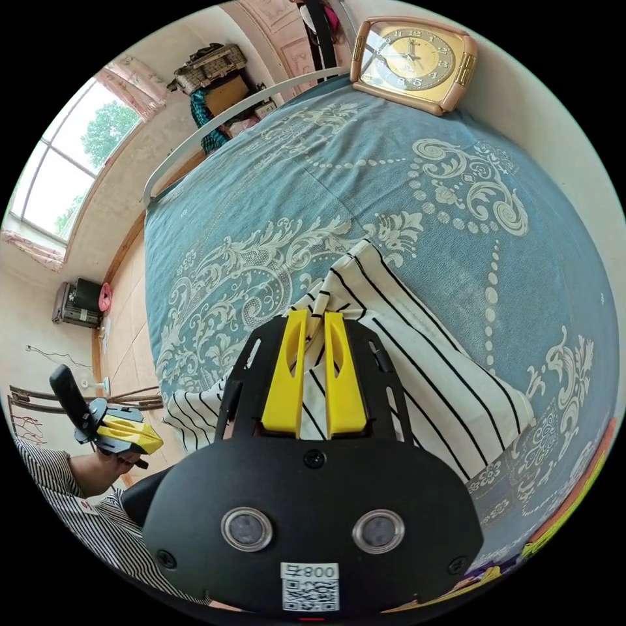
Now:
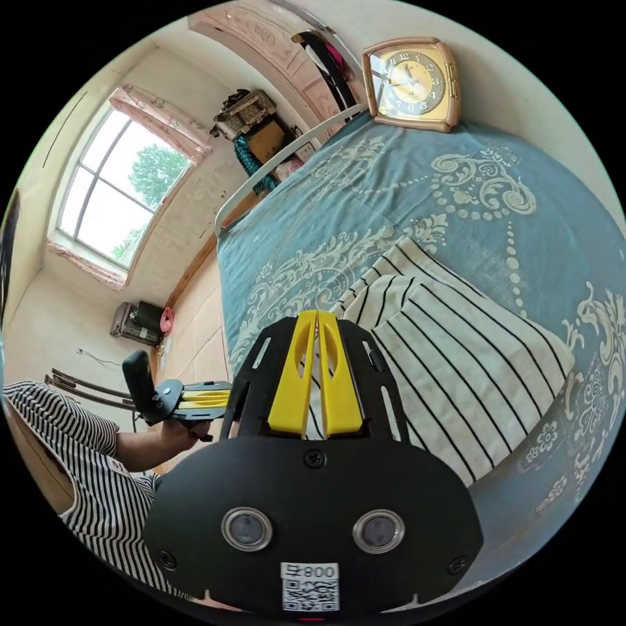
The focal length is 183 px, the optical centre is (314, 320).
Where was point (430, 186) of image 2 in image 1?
[407, 173]
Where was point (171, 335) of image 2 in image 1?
[111, 315]
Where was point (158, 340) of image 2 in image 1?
[98, 321]
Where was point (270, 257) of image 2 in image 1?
[196, 242]
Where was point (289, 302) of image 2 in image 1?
[212, 309]
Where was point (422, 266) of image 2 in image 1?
[382, 290]
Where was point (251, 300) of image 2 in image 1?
[172, 299]
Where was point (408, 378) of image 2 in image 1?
hidden
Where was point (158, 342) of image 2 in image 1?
[98, 323]
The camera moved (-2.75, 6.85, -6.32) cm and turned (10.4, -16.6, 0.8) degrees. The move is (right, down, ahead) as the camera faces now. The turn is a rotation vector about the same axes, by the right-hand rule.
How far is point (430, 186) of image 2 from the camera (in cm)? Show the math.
Same point in image 1: (407, 173)
Lens distortion: too large to triangulate
Depth by eye ≈ 25.8 cm
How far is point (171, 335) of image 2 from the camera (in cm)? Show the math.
Same point in image 1: (111, 315)
Lens distortion: too large to triangulate
Depth by eye ≈ 265.9 cm
